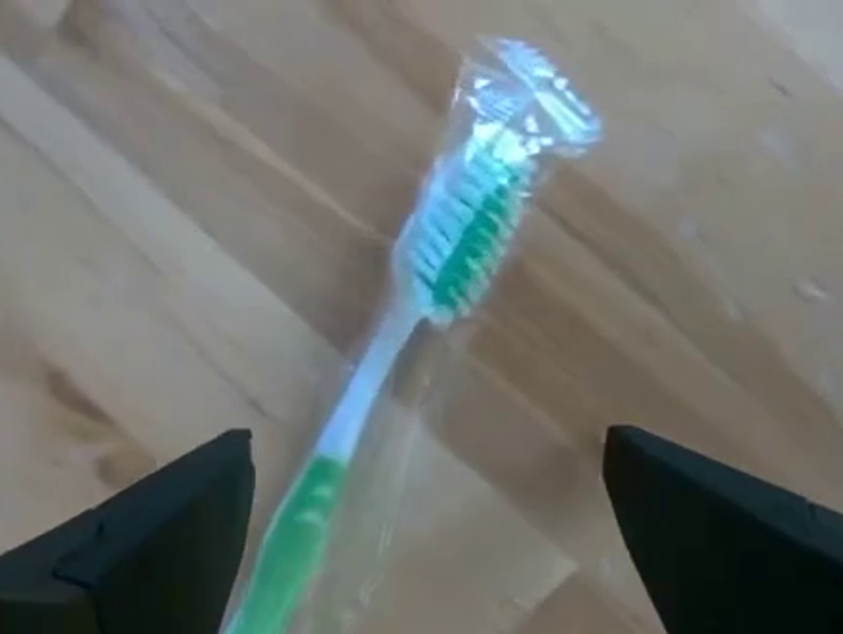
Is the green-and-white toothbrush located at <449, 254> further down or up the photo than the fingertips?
Up
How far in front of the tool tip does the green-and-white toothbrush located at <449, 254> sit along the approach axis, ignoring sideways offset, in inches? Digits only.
0.4
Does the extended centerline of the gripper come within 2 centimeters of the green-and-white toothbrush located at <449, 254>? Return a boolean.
False
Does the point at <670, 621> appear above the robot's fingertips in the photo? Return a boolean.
False
